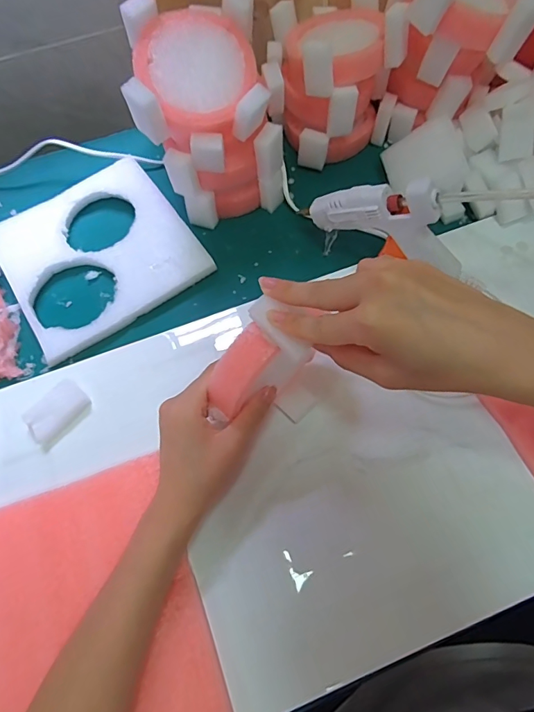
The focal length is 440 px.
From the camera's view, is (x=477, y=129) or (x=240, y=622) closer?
(x=240, y=622)

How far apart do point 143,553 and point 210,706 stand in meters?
0.107

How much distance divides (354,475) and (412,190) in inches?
8.92

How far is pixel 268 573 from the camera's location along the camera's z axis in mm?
330

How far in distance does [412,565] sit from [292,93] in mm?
451

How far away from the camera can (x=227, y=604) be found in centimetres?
32.2

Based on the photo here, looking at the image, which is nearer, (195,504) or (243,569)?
(195,504)

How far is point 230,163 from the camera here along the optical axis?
405mm

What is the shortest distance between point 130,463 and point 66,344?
13.2cm

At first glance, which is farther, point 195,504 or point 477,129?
point 477,129

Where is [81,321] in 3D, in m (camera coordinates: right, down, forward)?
(-0.173, -0.033, 0.415)

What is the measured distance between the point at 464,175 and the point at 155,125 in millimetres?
298

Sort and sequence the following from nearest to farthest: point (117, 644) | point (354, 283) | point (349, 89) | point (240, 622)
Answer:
point (354, 283) < point (117, 644) < point (240, 622) < point (349, 89)

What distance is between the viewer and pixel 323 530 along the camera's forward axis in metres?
0.339

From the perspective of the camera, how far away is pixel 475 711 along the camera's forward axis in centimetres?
38.2

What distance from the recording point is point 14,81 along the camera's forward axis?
0.562m

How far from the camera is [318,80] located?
0.399 m

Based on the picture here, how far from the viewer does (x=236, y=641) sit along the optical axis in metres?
0.312

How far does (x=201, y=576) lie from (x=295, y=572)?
69 millimetres

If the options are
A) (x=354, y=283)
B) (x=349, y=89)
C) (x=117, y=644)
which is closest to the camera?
(x=354, y=283)

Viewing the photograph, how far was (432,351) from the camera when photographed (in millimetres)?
200

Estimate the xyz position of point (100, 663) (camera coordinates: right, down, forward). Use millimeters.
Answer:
(-93, 172, 258)

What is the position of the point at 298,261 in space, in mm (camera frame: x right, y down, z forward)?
(33, -98, 445)
